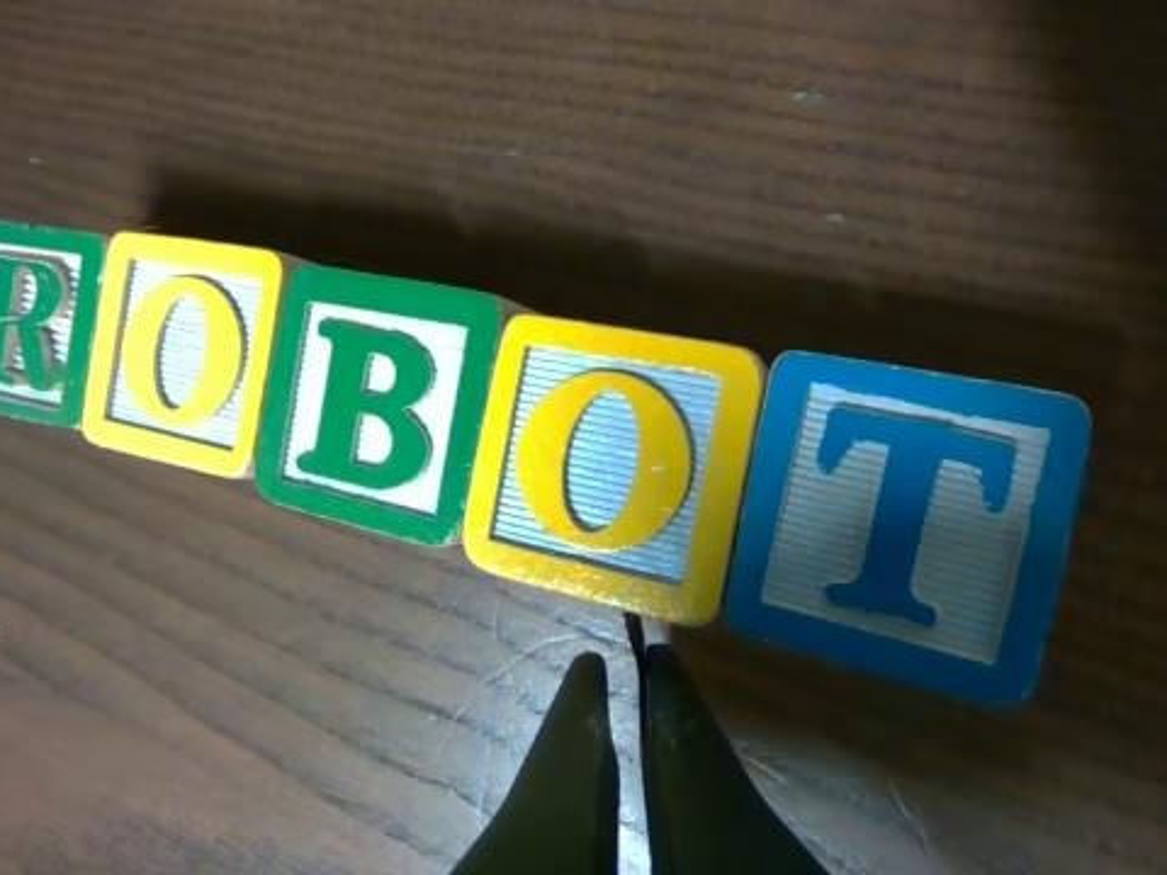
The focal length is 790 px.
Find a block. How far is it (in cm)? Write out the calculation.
Pixel: (917, 463)
Edges: (750, 493), (1063, 556)
Span in pixels = sqrt((1063 - 750)^2 + (556 - 493)^2) = 319 px
Real span: about 3.0 cm
Distance from the camera = focal length * real span / span in pixels = 790 * 3.0 / 319 = 7.4 cm
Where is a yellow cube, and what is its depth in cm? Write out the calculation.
Pixel: (188, 290)
Edges: (161, 460), (199, 242)
Span in pixels = sqrt((199 - 161)^2 + (460 - 242)^2) = 221 px
Real span: about 2.9 cm
Distance from the camera = focal length * real span / span in pixels = 790 * 2.9 / 221 = 10.4 cm
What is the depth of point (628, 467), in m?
0.086
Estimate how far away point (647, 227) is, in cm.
11.8
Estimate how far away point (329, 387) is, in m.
0.098
